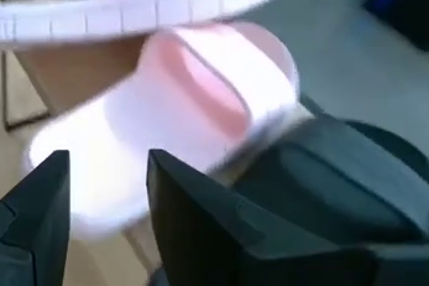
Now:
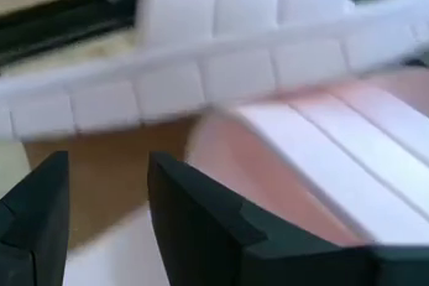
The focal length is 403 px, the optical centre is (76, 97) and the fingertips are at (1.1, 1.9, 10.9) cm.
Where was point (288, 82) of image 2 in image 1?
[196, 18]
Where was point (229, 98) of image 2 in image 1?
[167, 25]
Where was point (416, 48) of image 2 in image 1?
[250, 8]
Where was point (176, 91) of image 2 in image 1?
[142, 18]
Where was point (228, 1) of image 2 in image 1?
out of view
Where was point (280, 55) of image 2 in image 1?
[193, 3]
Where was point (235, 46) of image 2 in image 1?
out of view
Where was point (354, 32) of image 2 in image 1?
out of view
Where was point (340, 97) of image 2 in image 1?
[216, 30]
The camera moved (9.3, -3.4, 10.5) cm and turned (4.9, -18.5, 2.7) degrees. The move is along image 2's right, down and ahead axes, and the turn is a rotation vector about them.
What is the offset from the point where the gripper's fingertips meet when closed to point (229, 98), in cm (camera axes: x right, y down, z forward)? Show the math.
Match in image 1: (167, 25)
Lens distortion: small
With the camera's turn undone = (167, 25) rotated by (-4.9, 18.5, -2.7) degrees = (315, 45)
Parallax in x = 315 - 229 = 86 px
Pixels from centre = 315 - 76 = 239 px
Depth = (focal length * move right - pixels from centre * move ahead) / parallax = (403 * 9.3 - 239 * 10.5) / 86 = (3747.9 - 2509.5) / 86 = 1238.4 / 86 = 14.4 cm
Right of the camera = (x - centre x) * depth / focal length = (229 - 76) * 14.4 / 403 = 5.5 cm
Down from the camera = (y - centre y) * depth / focal length = (98 - 97) * 14.4 / 403 = 0.0 cm
From the fingertips = (right, down, depth) - fingertips = (5.5, 0.0, 14.4) - (1.1, 1.9, 10.9) = (4.4, -1.9, 3.5) cm
Would closing now pinch that exact spot? no
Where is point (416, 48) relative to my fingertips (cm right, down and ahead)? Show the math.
Match in image 1: (250, 8)
Lens distortion: small
With the camera's turn undone = (250, 8) rotated by (-4.9, 18.5, -2.7) degrees = (426, 15)
Parallax in y = 15 - 48 = -33 px
Pixels from centre = 15 - 97 = -82 px
Depth = (focal length * move down - pixels from centre * move ahead) / parallax = (403 * (-3.4) - (-82) * 10.5) / (-33) = (-1370.2 - (-861)) / (-33) = -509.2 / (-33) = 15.4 cm
Right of the camera = (x - centre x) * depth / focal length = (416 - 76) * 15.4 / 403 = 13.0 cm
Down from the camera = (y - centre y) * depth / focal length = (48 - 97) * 15.4 / 403 = -1.9 cm
From the fingertips = (right, down, depth) - fingertips = (13.0, -1.9, 15.4) - (1.1, 1.9, 10.9) = (11.9, -3.8, 4.5) cm
Would closing now pinch that exact spot? no
